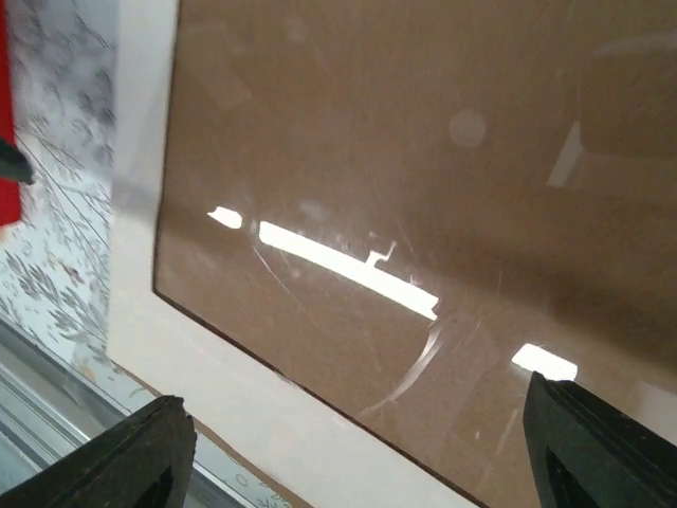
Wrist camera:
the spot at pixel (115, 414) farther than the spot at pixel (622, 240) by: 14.6 cm.
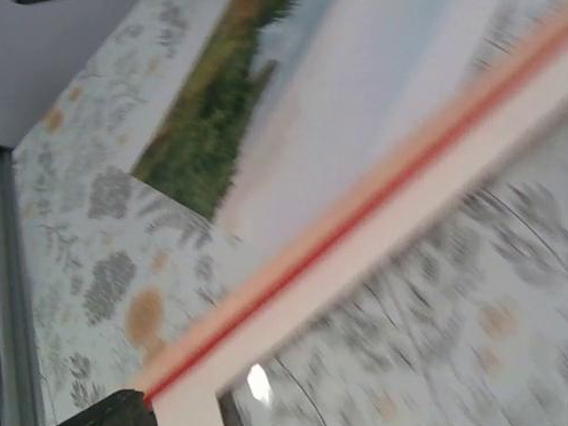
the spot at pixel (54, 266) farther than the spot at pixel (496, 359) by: 27.1 cm.
